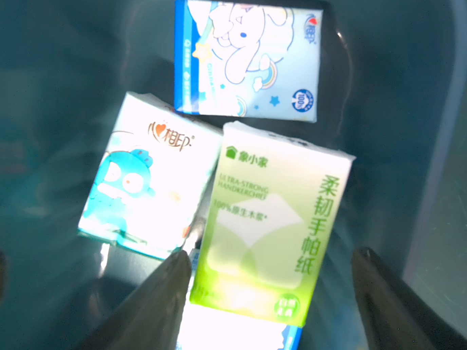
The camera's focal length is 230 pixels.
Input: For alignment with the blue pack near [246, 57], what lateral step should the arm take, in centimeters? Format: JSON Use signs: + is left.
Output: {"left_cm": 1.4}
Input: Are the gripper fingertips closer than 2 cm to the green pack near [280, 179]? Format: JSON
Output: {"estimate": false}
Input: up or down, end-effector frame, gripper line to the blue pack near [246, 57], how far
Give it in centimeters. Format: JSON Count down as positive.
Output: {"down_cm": -7.3}
